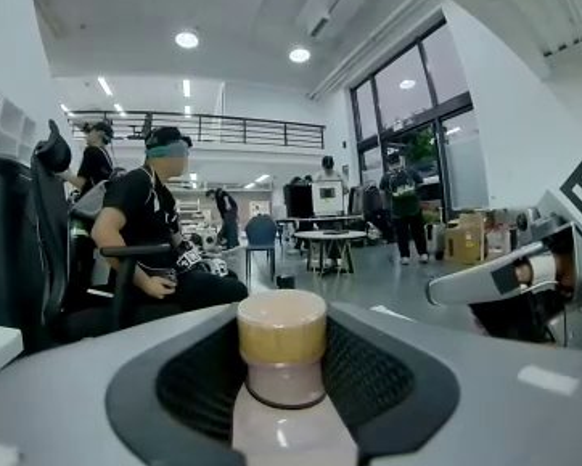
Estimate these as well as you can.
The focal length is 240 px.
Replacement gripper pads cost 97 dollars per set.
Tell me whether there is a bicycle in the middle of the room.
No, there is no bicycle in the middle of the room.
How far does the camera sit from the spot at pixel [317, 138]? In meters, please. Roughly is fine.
6.2
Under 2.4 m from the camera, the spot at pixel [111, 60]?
No
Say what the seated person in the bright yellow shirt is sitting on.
The seated person's shirt is black, not bright yellow, and they are sitting on a black chair with armrests.
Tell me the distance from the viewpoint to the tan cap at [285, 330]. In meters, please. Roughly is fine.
0.1
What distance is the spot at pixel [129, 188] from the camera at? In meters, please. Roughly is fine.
0.8
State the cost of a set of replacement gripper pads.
A set of replacement gripper pads costs 97 dollars.
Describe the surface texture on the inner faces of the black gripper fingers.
Small raised grid-like bumps
